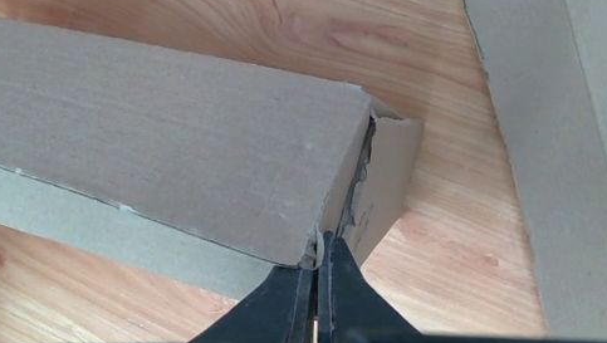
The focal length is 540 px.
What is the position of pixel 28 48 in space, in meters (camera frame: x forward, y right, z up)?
(0.181, -0.092, 0.041)

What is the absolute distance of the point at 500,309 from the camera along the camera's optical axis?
32.1 cm

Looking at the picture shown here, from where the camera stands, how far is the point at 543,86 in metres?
0.29

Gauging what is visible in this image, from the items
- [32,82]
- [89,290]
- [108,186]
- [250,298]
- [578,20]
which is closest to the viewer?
[250,298]

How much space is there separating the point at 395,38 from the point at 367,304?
25.6 centimetres

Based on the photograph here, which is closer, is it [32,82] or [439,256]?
[32,82]

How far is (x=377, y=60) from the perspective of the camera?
32.7 cm

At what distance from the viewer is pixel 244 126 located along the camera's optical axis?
14.9 cm

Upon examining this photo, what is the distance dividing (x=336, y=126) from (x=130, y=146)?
0.06 m

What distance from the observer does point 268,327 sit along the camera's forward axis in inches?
3.27

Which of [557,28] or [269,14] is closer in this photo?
[557,28]

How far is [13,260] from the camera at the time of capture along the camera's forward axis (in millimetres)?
424

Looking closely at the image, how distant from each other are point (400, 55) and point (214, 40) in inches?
4.80

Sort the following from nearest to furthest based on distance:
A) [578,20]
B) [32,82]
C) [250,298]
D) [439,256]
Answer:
[250,298] → [32,82] → [578,20] → [439,256]

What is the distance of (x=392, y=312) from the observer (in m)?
0.09

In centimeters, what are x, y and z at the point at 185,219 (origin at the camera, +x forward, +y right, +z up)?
(13.0, -2.8, -1.2)

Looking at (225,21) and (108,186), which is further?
(225,21)

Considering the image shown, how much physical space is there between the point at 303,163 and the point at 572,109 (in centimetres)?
21.8

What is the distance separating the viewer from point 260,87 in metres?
0.16

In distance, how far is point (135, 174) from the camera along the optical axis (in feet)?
0.46

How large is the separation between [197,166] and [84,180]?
1.16 inches

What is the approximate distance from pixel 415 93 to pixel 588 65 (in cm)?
9.5

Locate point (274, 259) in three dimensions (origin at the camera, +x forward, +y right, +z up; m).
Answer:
(0.123, -0.007, -0.020)
